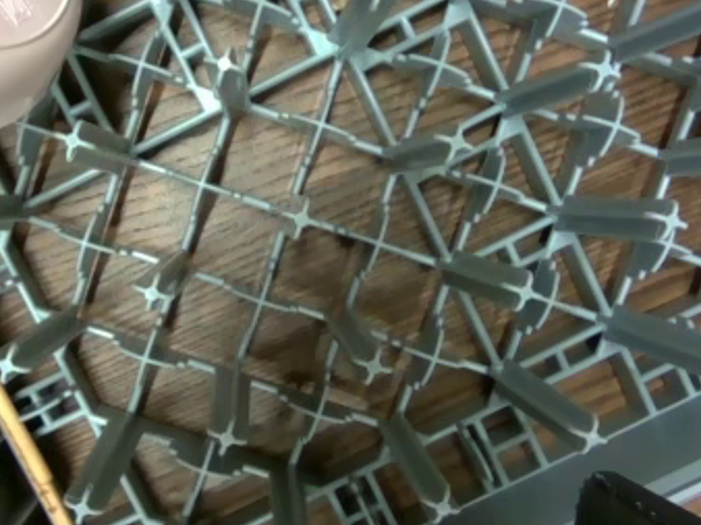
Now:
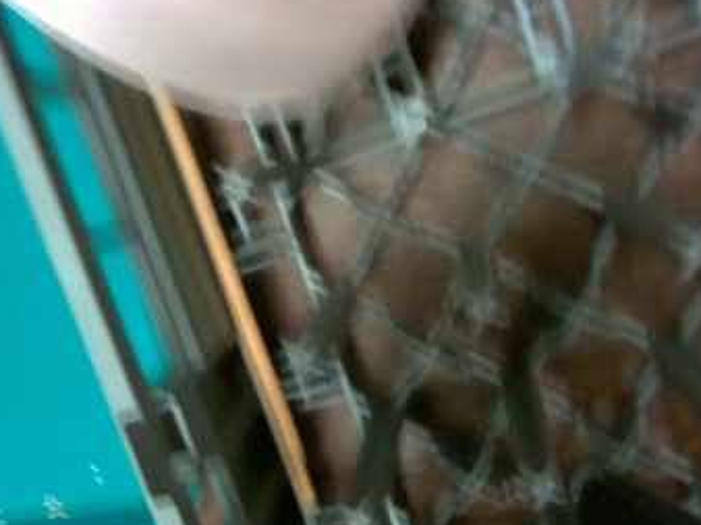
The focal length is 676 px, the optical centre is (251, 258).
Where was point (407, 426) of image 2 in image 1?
[145, 429]
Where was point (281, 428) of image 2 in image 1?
[24, 454]
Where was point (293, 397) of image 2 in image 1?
[35, 423]
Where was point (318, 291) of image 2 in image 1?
[44, 317]
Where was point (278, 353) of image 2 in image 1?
[15, 383]
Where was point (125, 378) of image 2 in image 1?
out of view
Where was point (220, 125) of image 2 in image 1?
out of view
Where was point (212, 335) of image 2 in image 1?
out of view
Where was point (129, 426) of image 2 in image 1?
out of view
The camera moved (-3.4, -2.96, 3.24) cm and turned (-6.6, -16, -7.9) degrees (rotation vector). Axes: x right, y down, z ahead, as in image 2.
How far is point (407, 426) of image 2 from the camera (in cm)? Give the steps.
Match in image 1: (145, 429)
Lens distortion: small
Without the rotation = (145, 429) rotated by (6.6, 16, 7.9) degrees = (318, 344)
Shift in x = 318 − 407 = -89 px
Pixels from centre = 318 − 251 = 67 px
Depth = (focal length × move right − pixels from centre × move ahead) ÷ shift = (676 × (-3.4) − 67 × 3.24) ÷ (-89) = (-2298.4 − 217.08) ÷ (-89) = -2515.48 ÷ (-89) = 28.3 cm
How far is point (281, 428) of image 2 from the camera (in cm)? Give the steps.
Match in image 1: (24, 454)
Lens distortion: small
Without the rotation = (24, 454) rotated by (6.6, 16, 7.9) degrees = (206, 346)
Shift in y = 346 − 428 = -82 px
Pixels from centre = 346 − 258 = 88 px
Depth = (focal length × move down − pixels from centre × move ahead) ÷ shift = (676 × (-2.96) − 88 × 3.24) ÷ (-82) = (-2000.96 − 285.12) ÷ (-82) = -2286.08 ÷ (-82) = 27.9 cm
